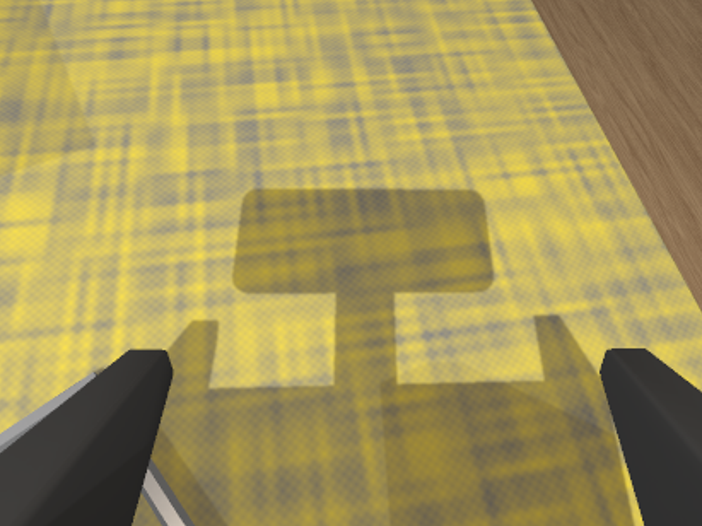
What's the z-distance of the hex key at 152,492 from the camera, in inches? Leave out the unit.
4.6

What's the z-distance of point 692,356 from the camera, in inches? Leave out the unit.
5.5

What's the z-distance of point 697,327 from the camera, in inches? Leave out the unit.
5.7

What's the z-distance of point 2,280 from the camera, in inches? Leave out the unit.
5.8

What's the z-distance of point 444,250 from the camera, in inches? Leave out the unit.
6.2

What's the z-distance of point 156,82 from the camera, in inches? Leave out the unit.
7.5

